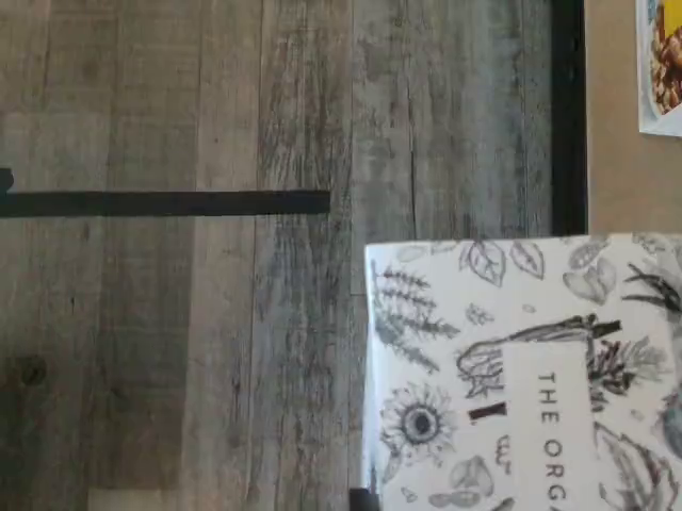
the spot at [470, 184] → the spot at [456, 112] length (inches):
2.3
3D distance between the spot at [262, 366] and the spot at [131, 230] (inches):
5.6
the spot at [293, 307] → the spot at [140, 452] length (inches):
5.9
the spot at [39, 476] depth value (inches):
18.0
